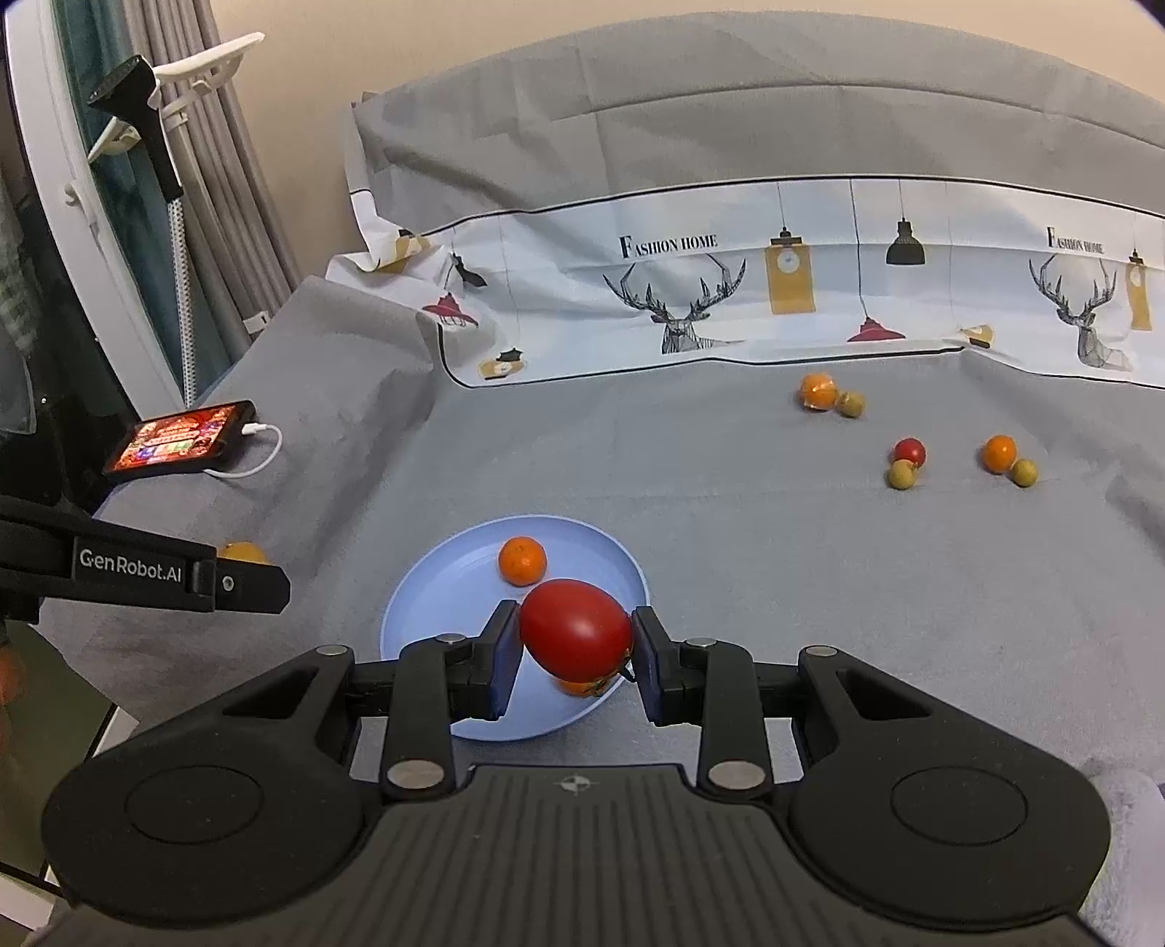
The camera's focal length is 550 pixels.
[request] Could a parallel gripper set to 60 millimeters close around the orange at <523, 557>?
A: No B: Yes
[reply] B
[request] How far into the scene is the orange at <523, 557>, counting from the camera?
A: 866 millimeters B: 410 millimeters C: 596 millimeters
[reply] B
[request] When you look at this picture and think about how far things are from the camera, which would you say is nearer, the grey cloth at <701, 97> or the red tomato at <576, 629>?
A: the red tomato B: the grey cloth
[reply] A
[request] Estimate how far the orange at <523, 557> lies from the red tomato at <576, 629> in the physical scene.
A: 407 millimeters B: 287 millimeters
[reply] B
